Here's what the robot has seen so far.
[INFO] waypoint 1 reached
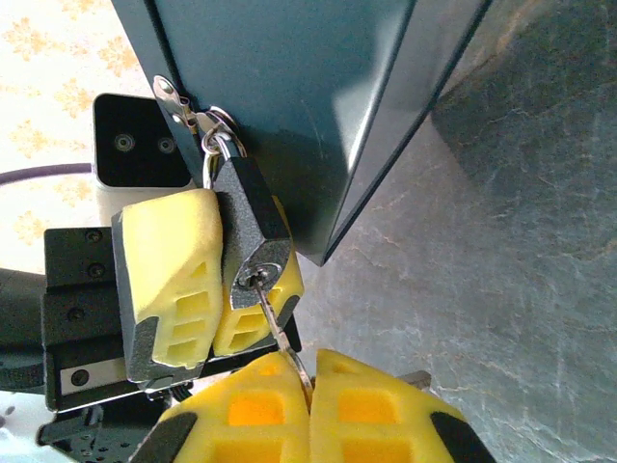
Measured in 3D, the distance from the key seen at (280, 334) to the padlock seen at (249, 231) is 25 mm.
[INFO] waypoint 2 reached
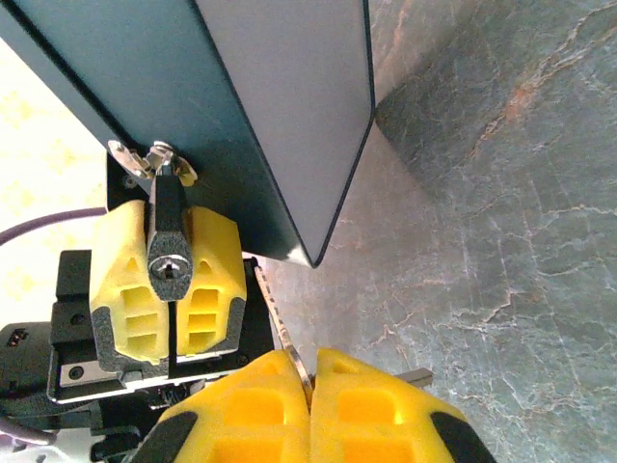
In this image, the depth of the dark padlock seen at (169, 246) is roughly 106 mm.
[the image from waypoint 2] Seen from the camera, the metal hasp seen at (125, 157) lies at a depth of 135 mm.
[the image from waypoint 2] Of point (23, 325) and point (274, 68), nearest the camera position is point (274, 68).
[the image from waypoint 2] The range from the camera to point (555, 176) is 124 mm.
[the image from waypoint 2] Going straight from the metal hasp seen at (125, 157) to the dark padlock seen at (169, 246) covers 50 mm.
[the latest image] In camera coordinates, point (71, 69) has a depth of 109 mm.
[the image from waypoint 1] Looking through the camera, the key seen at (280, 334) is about 89 mm away.
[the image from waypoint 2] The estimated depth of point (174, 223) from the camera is 106 mm.
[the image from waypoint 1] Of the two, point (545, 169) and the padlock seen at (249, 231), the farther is point (545, 169).
